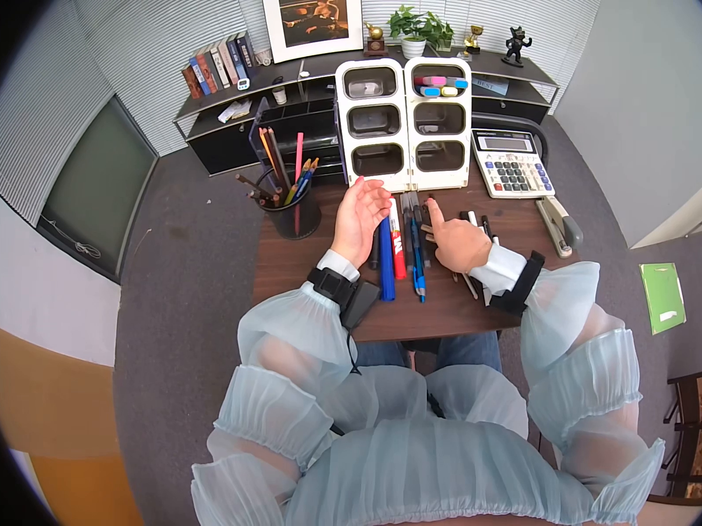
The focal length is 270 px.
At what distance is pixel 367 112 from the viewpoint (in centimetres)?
44.5

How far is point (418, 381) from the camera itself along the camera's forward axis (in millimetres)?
533

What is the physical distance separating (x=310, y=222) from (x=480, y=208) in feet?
0.979

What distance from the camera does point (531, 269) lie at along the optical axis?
0.884ft

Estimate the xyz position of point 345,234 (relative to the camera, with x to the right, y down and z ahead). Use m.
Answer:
(-0.008, -0.037, 0.350)

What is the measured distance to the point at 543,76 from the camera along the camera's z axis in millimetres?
936

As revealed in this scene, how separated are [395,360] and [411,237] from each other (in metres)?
0.331

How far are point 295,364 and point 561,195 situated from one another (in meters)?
1.709

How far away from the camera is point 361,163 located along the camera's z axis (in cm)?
45.5

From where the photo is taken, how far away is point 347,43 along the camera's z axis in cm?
105.7

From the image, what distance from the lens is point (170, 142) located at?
154.4 cm

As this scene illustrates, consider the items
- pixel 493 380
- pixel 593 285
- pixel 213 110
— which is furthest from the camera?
pixel 213 110

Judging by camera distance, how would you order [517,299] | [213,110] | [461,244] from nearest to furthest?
[517,299]
[461,244]
[213,110]

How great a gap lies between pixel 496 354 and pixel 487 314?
0.261 metres

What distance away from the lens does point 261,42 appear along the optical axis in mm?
1052

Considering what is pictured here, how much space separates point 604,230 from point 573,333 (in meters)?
1.513

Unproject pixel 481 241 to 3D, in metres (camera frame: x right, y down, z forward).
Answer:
(0.166, -0.027, 0.315)

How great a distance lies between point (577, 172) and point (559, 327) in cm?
176.3

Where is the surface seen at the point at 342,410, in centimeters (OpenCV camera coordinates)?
(-2.3, 30.4, 49.6)

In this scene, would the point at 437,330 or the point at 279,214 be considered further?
the point at 279,214

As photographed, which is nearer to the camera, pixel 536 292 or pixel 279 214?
pixel 536 292

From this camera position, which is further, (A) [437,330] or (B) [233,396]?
(A) [437,330]

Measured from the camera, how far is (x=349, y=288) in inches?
14.28
